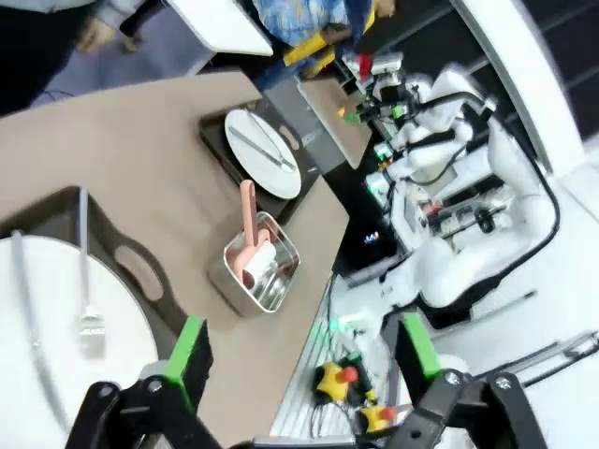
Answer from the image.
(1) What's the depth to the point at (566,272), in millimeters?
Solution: 2543 mm.
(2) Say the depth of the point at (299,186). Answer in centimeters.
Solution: 86 cm.
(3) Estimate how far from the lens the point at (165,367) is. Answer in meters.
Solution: 0.10 m.
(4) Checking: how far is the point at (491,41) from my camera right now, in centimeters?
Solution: 320 cm.
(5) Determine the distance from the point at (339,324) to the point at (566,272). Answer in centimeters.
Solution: 291 cm.
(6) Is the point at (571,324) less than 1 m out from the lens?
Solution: Nope.
